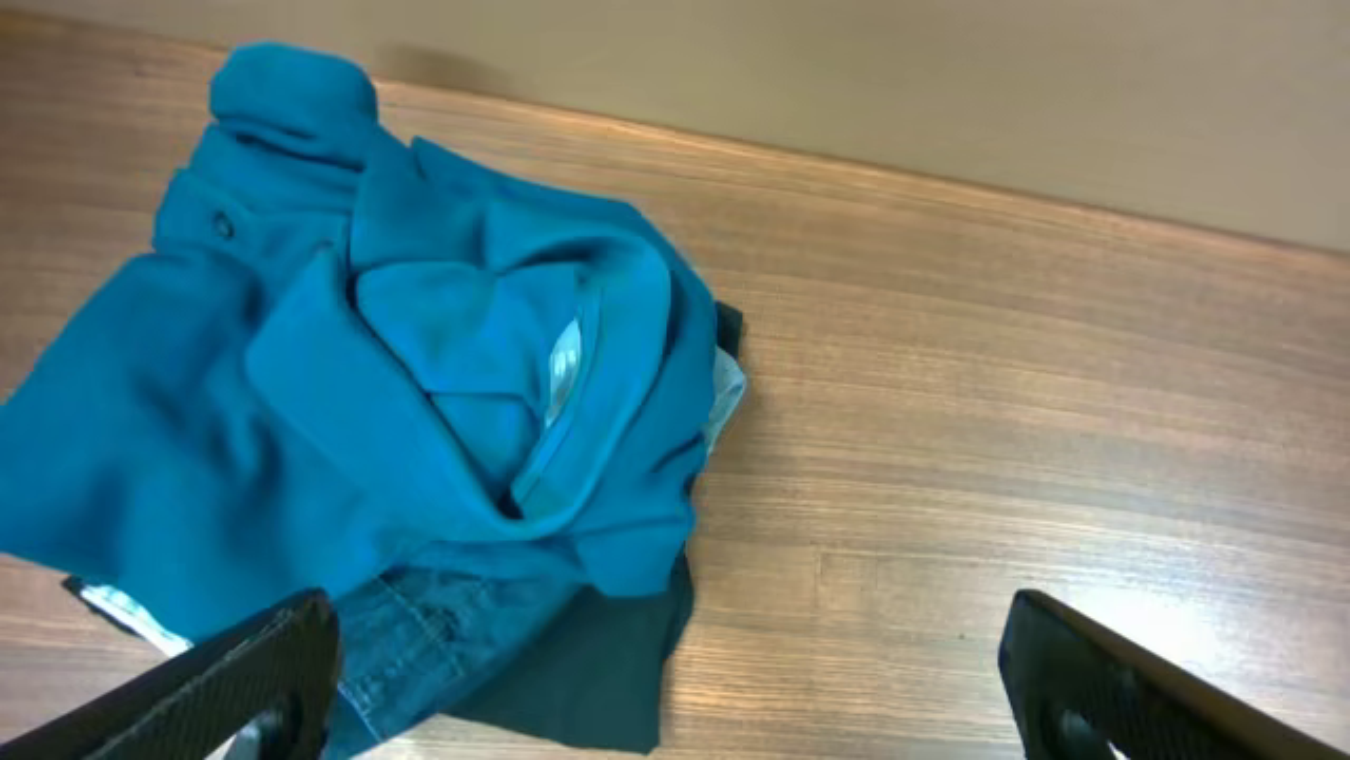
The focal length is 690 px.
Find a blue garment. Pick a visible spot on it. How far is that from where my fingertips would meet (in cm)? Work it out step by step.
Where the fingertips would meet: at (670, 624), depth ≈ 9.5 cm
Blue garment: at (275, 433), depth ≈ 28.2 cm
Forward = object depth - fingertip depth = 28.2 - 9.5 = 18.7 cm
Right of the fingertips ≈ -16.6 cm
Down from the fingertips ≈ -1.2 cm
Total distance = √(forward² + right² + down²) = √(18.7² + (-16.6)² + (-1.2)²) = 25.0 cm
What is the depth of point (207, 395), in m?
0.276
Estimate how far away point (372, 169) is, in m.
0.306
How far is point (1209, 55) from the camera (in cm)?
37.1
